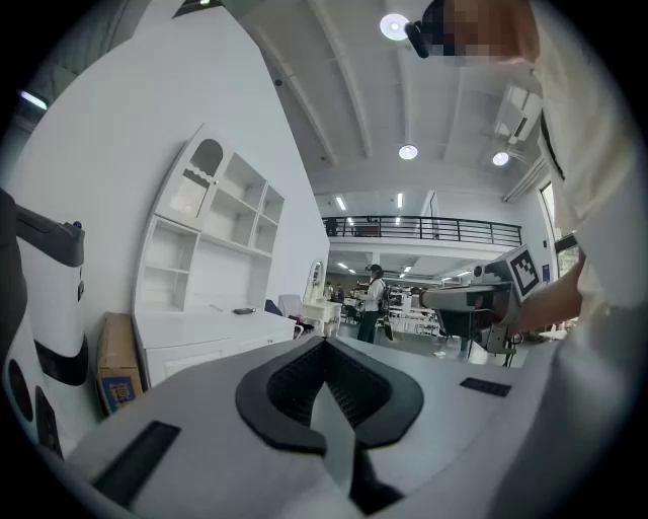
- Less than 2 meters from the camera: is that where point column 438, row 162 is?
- No.
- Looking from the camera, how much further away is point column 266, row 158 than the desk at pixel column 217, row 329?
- Approximately 0.80 meters.
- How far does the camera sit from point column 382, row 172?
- Approximately 5.11 meters.
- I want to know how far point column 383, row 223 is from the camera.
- Approximately 5.07 meters.
